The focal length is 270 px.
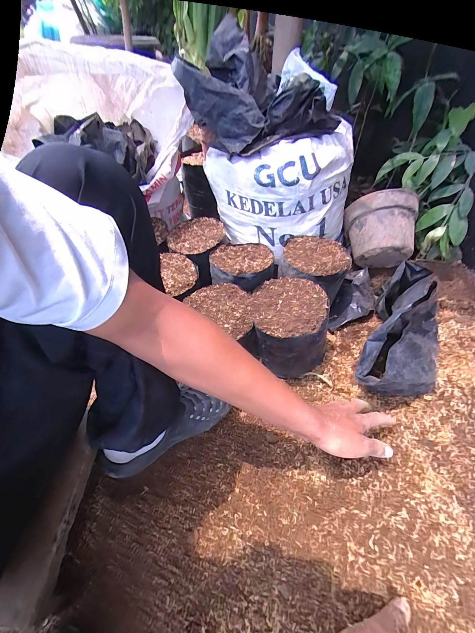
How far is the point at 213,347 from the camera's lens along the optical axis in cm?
29.3

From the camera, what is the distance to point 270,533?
433mm

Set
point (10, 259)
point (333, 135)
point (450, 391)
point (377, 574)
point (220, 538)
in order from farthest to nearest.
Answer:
point (333, 135)
point (450, 391)
point (220, 538)
point (377, 574)
point (10, 259)

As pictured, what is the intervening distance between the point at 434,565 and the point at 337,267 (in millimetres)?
487

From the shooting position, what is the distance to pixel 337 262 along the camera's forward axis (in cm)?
59.6

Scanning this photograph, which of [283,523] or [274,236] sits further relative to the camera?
[274,236]

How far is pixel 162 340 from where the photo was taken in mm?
282

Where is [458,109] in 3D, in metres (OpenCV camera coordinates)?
(0.567, -0.531, 0.684)

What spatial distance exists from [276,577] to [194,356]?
381 millimetres

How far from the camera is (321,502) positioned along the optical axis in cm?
42.4

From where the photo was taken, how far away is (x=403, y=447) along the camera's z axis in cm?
43.8

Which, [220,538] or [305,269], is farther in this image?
[305,269]

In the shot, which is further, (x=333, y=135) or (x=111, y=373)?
(x=333, y=135)

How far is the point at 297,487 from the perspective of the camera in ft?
1.482

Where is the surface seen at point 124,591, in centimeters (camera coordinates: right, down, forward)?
(-17.0, 41.5, 40.1)

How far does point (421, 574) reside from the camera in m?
0.317

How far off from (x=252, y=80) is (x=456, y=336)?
2.420 ft

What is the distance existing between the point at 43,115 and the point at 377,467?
1113 mm

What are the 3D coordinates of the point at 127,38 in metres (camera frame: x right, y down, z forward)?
(-0.481, -1.218, 1.166)

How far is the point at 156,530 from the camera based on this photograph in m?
0.440

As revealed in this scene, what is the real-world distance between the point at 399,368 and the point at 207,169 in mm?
641

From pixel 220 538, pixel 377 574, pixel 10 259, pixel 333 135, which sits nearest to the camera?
pixel 10 259

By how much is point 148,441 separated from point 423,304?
0.508m
